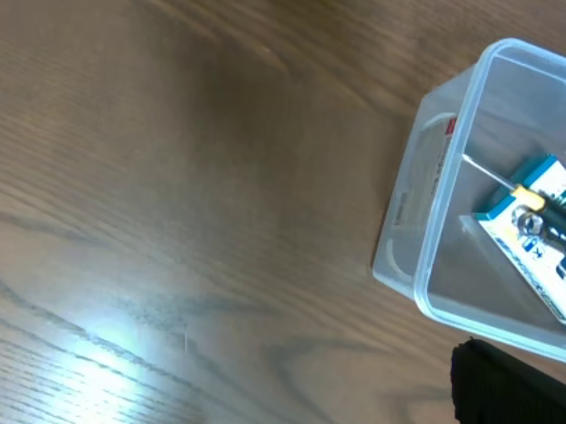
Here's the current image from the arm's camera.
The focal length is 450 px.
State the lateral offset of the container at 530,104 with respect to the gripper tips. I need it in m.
0.247 meters to the right.
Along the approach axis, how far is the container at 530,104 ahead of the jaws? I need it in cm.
Roughly 30.4 centimeters.
